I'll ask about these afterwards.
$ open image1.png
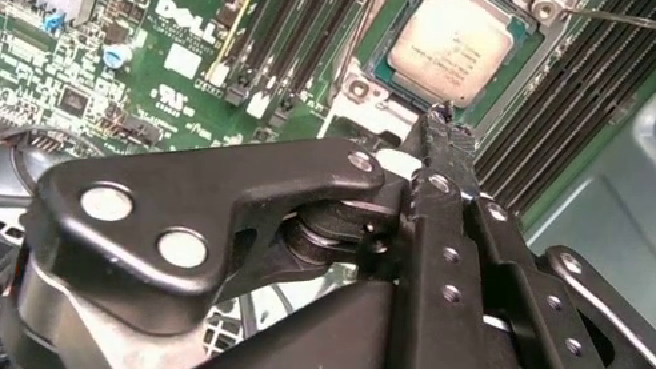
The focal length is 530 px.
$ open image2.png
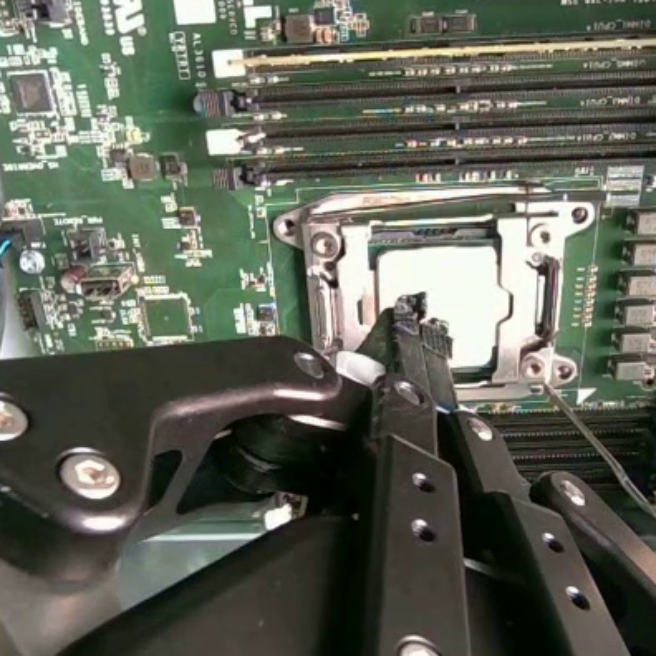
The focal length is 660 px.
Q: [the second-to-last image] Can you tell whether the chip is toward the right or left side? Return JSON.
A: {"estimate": "right"}
